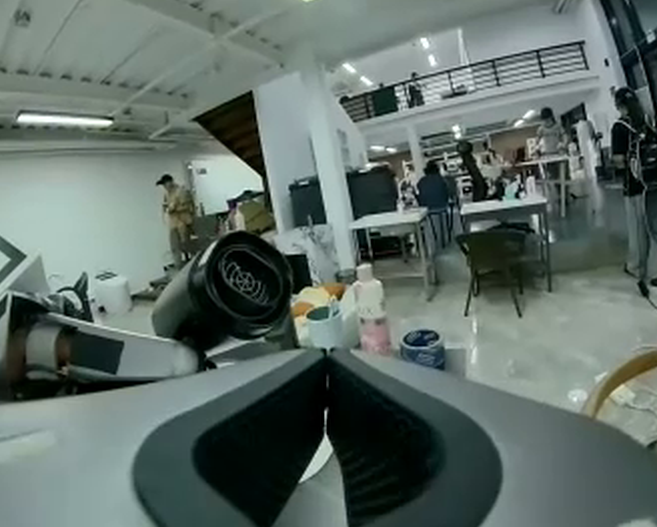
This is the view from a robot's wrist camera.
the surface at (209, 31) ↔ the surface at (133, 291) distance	13.8 feet
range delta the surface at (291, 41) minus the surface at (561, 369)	4.4 feet
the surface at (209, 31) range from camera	6.6 feet
